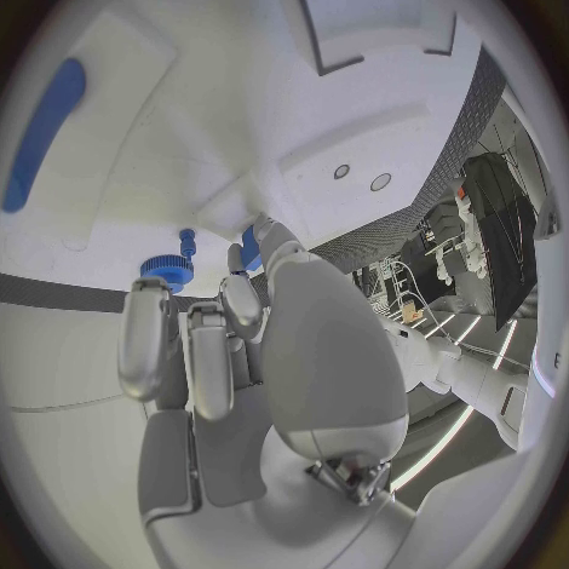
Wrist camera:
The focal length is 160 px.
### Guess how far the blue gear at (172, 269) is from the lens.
147 millimetres

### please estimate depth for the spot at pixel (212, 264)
198 millimetres

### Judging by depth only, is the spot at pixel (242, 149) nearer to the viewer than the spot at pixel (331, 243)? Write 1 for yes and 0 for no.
1

